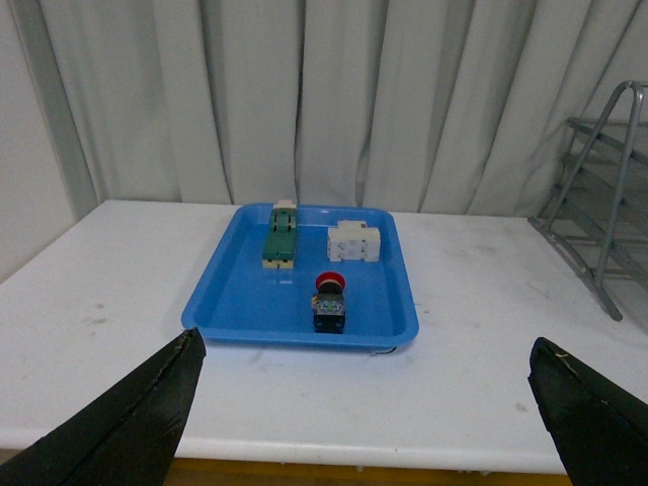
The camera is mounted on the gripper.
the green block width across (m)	0.043
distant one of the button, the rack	rack
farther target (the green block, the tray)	green block
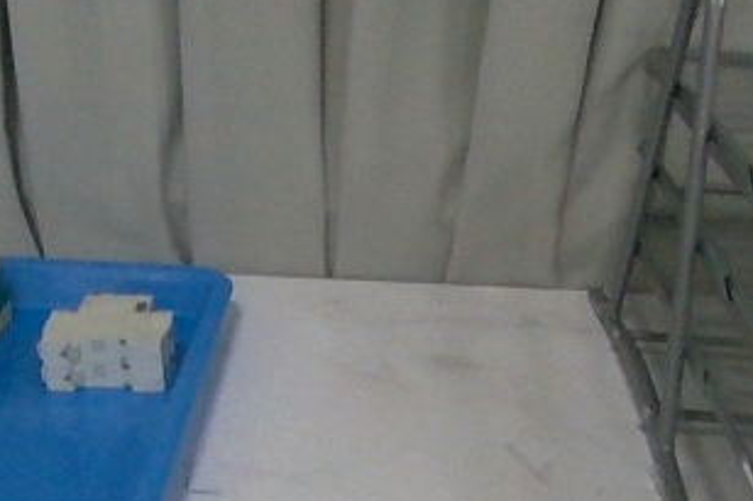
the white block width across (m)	0.081
